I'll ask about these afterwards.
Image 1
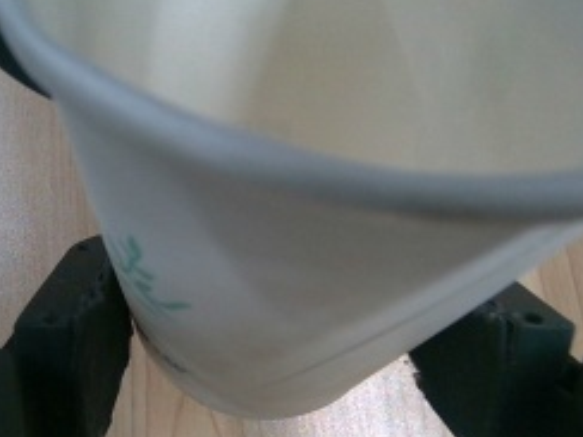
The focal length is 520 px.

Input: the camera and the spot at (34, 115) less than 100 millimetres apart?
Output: No.
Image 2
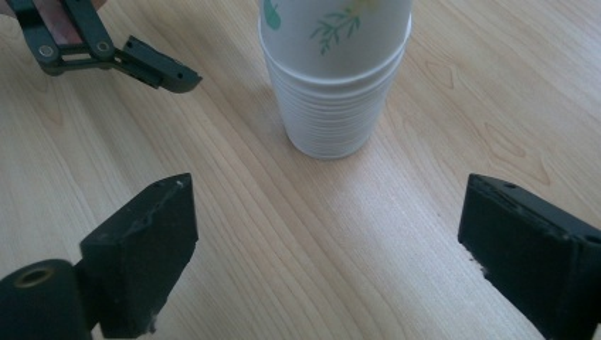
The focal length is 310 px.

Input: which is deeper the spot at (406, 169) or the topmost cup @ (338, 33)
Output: spot at (406, 169)
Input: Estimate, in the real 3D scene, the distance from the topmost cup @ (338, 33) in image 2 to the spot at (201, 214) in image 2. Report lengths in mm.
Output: 173
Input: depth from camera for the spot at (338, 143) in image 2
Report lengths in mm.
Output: 207
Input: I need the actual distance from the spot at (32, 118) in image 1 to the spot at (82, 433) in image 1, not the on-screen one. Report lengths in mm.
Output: 119
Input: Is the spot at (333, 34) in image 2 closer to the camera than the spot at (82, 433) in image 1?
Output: No.
